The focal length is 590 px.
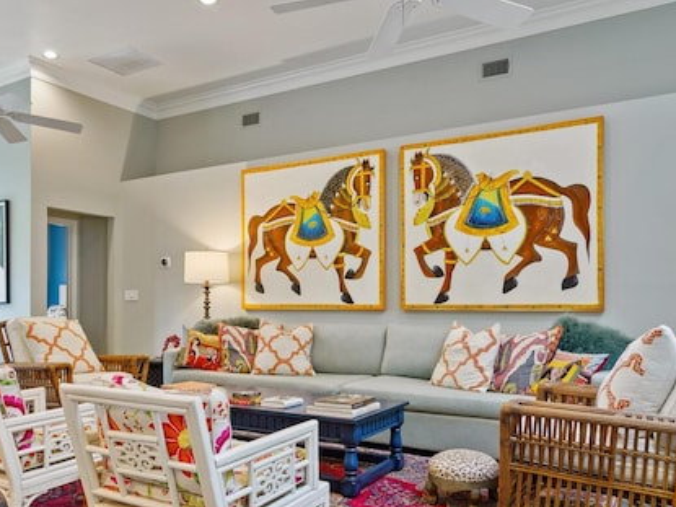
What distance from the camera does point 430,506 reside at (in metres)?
2.97

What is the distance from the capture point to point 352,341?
5126mm

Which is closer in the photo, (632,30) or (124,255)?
(632,30)

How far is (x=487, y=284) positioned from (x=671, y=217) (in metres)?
1.34

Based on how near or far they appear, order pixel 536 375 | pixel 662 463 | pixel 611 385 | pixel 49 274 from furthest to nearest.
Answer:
pixel 49 274
pixel 536 375
pixel 611 385
pixel 662 463

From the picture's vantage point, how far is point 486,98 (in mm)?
5447

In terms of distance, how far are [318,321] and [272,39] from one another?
104 inches

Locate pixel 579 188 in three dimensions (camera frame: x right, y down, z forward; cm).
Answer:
(181, -48, 472)

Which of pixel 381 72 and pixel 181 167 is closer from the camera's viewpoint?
pixel 381 72

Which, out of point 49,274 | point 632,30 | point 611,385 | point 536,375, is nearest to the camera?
point 611,385

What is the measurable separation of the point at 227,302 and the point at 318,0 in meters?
3.66

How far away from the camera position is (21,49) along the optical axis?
18.6 feet

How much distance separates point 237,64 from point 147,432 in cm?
494

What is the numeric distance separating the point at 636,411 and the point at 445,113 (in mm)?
3570

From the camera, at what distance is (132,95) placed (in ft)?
22.6

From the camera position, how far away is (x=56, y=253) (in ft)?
23.1

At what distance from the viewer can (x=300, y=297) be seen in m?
5.72

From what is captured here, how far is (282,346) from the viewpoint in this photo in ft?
16.5

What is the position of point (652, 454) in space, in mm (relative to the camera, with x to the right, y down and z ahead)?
(1206, 778, 2352)

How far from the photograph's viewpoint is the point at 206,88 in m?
6.75

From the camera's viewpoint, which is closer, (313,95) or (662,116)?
(662,116)

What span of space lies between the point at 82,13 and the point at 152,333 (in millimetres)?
3323

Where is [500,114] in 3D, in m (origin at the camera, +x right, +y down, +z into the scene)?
(1.38, -1.18, 5.37)
